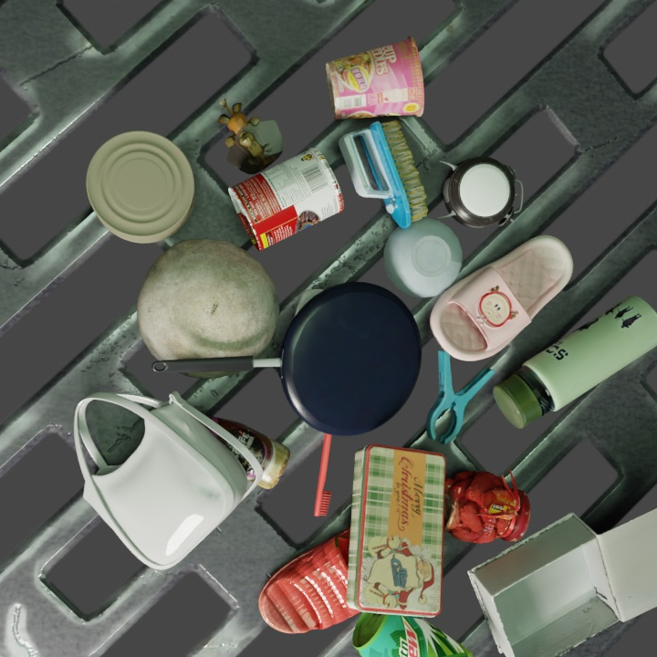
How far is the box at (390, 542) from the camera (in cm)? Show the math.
Edges: (401, 447), (391, 614)
Real size across the line of sight ≈ 21.1 cm
Size in the image = √((401 − 391)² + (614 − 447)²) = 167 px
Focal length ≈ 840 px
Distance = focal length × real size / size in the image = 840 × 21.1 / 167 = 106.1 cm
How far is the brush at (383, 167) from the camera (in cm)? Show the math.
Edges: (369, 125), (408, 227)
Real size across the line of sight ≈ 13.9 cm
Size in the image = √((408 − 369)² + (227 − 125)²) = 109 px
Distance = focal length × real size / size in the image = 840 × 13.9 / 109 = 107.1 cm
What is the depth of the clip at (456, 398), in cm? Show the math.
Edges: (440, 350), (446, 444)
Real size across the line of sight ≈ 12.5 cm
Size in the image = √((446 − 440)² + (444 − 350)²) = 94 px
Distance = focal length × real size / size in the image = 840 × 12.5 / 94 = 111.7 cm
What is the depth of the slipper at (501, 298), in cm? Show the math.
Edges: (437, 343), (571, 254)
Real size across the line of sight ≈ 21.0 cm
Size in the image = √((571 − 437)² + (343 − 254)²) = 161 px
Distance = focal length × real size / size in the image = 840 × 21.0 / 161 = 109.6 cm
